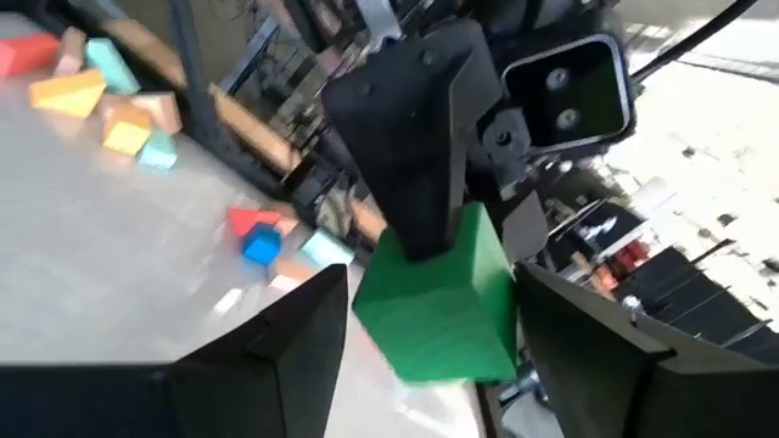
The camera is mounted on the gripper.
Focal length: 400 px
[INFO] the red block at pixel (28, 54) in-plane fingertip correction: 0.33 meters to the left, 0.07 meters up
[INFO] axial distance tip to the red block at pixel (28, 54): 0.28 meters
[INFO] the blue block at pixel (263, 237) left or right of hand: left
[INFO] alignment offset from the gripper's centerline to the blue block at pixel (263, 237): 0.14 meters to the left, 0.11 meters down
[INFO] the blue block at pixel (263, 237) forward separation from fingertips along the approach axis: 0.28 meters
